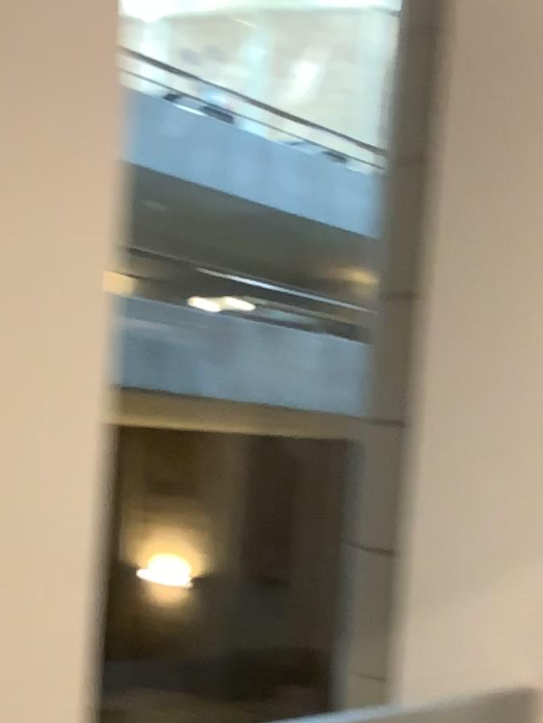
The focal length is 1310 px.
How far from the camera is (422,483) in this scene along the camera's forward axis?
12.8ft

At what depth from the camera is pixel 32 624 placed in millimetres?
2078

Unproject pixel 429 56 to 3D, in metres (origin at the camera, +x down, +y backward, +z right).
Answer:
(-0.90, -4.01, 0.47)

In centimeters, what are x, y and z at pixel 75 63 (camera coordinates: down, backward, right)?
(-47, -216, -31)

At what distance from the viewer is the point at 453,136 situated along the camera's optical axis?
397 cm

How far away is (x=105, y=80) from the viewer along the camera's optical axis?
220cm

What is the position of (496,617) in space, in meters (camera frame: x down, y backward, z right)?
(0.75, -3.75, 0.66)

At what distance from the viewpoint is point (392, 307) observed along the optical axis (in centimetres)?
404

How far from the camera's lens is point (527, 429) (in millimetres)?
3783

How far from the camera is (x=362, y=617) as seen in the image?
3.99 m

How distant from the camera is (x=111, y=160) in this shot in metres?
2.21

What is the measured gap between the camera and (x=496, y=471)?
380cm
